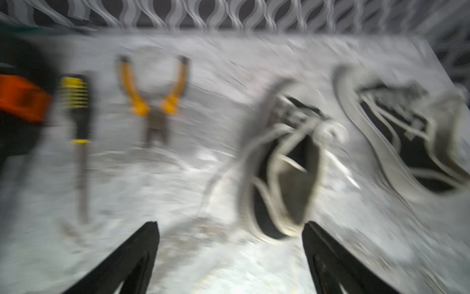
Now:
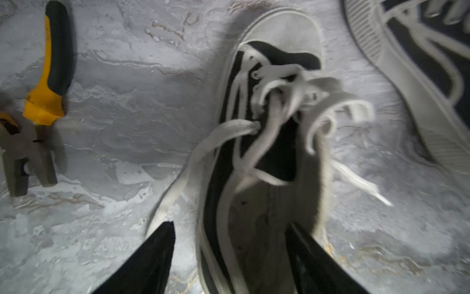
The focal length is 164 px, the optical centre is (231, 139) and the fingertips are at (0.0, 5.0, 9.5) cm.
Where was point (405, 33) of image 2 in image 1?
[368, 109]
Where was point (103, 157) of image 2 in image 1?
[191, 140]
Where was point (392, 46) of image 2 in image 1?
[363, 115]
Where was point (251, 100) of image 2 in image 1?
[289, 119]
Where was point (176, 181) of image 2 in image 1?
[229, 164]
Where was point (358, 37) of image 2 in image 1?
[344, 106]
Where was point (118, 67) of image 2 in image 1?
[208, 94]
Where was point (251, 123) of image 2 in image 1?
[291, 128]
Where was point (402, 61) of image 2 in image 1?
[369, 124]
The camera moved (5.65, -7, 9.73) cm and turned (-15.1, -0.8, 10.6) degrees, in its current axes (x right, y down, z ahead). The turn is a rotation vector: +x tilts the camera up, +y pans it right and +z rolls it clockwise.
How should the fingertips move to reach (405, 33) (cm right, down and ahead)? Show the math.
In image 1: (368, 109)
Lens distortion: small
Corrected for the turn = (368, 109) rotated by (15.1, 0.8, -10.6) degrees = (375, 31)
Parallax in x = 375 − 405 = -30 px
Pixels from centre = 375 − 231 = 144 px
Depth = (focal length × move right − pixels from centre × move ahead) ÷ parallax = (164 × 5.65 − 144 × 9.73) ÷ (-30) = (926.6 − 1401.12) ÷ (-30) = -474.52 ÷ (-30) = 15.8 cm
Right of the camera ≈ 16.8 cm
Down from the camera ≈ -9.5 cm
From the fingertips = (right, down, depth) − fingertips = (16.8, -9.5, 15.8) − (0.0, 5.0, 9.5) = (16.8, -14.5, 6.3) cm
If I closed now, would that point be between the fingertips? no
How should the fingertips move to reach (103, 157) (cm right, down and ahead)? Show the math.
In image 1: (191, 140)
Lens distortion: small
Corrected for the turn = (191, 140) rotated by (15.1, 0.8, -10.6) degrees = (189, 104)
Parallax in x = 189 − 103 = 86 px
Pixels from centre = 189 − 231 = -42 px
Depth = (focal length × move right − pixels from centre × move ahead) ÷ parallax = (164 × 5.65 − (-42) × 9.73) ÷ 86 = (926.6 − (-408.66)) ÷ 86 = 1335.26 ÷ 86 = 15.5 cm
Right of the camera = (x − centre x) × depth ÷ focal length = (103 − 231) × 15.5 ÷ 164 = -12.1 cm
Down from the camera = (y − centre y) × depth ÷ focal length = (157 − 139) × 15.5 ÷ 164 = 1.7 cm
From the fingertips = (right, down, depth) − fingertips = (-12.1, 1.7, 15.5) − (0.0, 5.0, 9.5) = (-12.1, -3.3, 6.0) cm
If I closed now, would that point be between the fingertips? no
